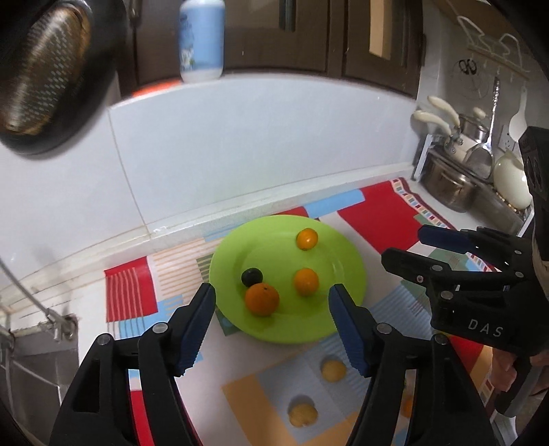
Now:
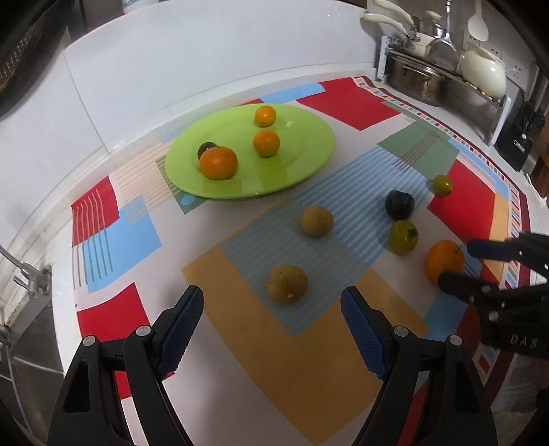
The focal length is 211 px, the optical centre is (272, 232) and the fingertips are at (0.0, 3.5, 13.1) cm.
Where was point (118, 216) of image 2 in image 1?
[156, 308]
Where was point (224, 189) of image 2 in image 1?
[263, 326]
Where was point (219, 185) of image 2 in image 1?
[259, 321]
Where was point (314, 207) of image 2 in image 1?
[335, 356]
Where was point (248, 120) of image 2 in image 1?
[291, 239]
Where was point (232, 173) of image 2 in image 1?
[272, 311]
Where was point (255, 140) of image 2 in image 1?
[296, 279]
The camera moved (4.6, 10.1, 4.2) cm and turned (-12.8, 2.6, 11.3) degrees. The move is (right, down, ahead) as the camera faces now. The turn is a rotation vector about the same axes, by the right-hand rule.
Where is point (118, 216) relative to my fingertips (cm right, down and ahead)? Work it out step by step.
Same point in image 1: (156, 308)
Lens distortion: too large to triangulate
Estimated depth ≈ 21.6 cm
Right of the camera ≈ -19.5 cm
Down from the camera ≈ -2.1 cm
From the fingertips = (right, down, depth) − fingertips = (-19.5, -2.1, 21.6) − (0.0, 3.5, 13.1) = (-19.5, -5.6, 8.5) cm
Would closing now pinch that exact spot? no
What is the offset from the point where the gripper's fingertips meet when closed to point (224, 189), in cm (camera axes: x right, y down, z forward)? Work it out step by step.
Same point in image 1: (263, 326)
Lens distortion: too large to triangulate
Estimated depth ≈ 19.8 cm
Right of the camera ≈ -4.6 cm
Down from the camera ≈ -4.2 cm
From the fingertips = (right, down, depth) − fingertips = (-4.6, -4.2, 19.8) − (0.0, 3.5, 13.1) = (-4.6, -7.7, 6.7) cm
Would closing now pinch that exact spot? no
